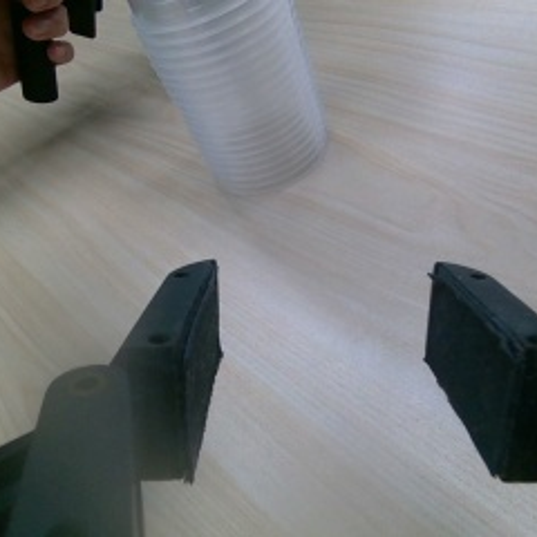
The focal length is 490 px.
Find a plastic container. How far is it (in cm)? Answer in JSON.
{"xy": [224, 48], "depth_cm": 19.7}
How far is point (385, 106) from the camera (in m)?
0.27
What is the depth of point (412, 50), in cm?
29.4
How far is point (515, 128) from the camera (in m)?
0.23
